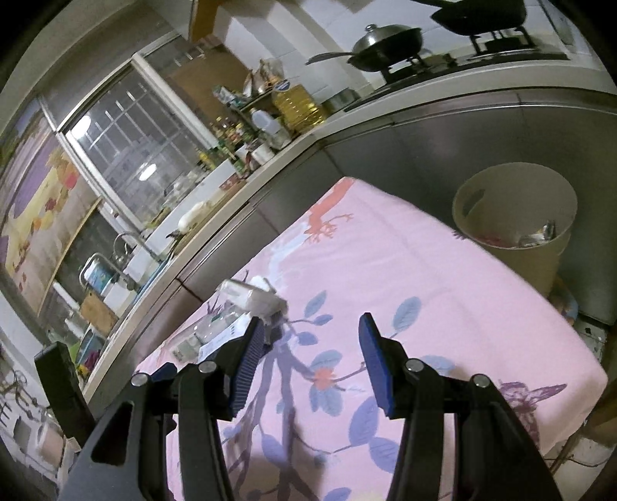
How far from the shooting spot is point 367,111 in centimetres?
55.7

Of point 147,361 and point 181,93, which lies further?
point 181,93

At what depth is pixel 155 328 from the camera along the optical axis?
72.6 centimetres

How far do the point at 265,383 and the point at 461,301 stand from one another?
0.828ft

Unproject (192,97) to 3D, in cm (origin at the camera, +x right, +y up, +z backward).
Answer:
(-69.9, 98.6, -102.3)

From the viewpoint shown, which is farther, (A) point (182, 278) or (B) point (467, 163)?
(A) point (182, 278)

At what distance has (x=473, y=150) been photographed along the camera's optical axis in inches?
15.97

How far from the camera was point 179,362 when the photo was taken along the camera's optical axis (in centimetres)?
38.0

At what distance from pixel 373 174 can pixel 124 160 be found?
4.675 feet

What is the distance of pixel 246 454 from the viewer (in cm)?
21.2

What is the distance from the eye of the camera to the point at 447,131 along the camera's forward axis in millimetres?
429

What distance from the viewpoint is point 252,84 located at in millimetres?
971

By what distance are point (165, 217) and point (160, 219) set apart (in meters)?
0.029

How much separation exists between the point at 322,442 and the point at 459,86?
0.610m

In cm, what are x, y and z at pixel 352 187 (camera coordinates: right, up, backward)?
(8.6, 15.3, -45.9)

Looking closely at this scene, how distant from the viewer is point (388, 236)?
1.024 feet

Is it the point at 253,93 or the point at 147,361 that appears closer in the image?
the point at 147,361
